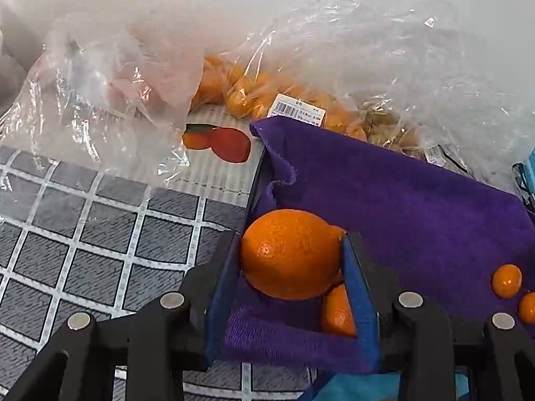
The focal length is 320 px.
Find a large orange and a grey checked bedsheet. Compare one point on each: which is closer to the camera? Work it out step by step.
Large orange: at (290, 251), depth ≈ 10.5 cm
Grey checked bedsheet: at (31, 251), depth ≈ 15.6 cm
Depths: 10.5 < 15.6
Closer to the camera: large orange
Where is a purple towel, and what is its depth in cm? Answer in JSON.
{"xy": [443, 230], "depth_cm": 29.7}
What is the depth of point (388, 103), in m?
0.39
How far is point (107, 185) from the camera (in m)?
0.21
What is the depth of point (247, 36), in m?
0.38
